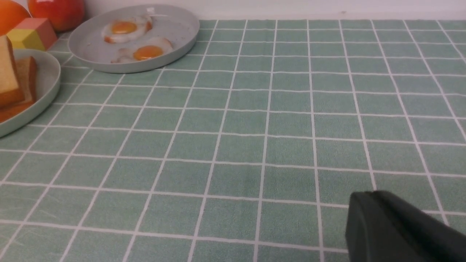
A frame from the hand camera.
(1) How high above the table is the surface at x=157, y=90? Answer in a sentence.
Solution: Measured up from the table, the surface at x=157, y=90 is at 0.0 cm.
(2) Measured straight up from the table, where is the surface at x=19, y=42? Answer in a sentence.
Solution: Relative to the table, the height of the surface at x=19, y=42 is 3.6 cm.
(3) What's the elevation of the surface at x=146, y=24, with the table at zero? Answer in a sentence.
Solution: Measured up from the table, the surface at x=146, y=24 is at 2.0 cm.
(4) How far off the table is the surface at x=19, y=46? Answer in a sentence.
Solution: Relative to the table, the height of the surface at x=19, y=46 is 3.0 cm.
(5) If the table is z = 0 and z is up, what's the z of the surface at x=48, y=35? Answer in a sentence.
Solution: The surface at x=48, y=35 is 2.0 cm above the table.
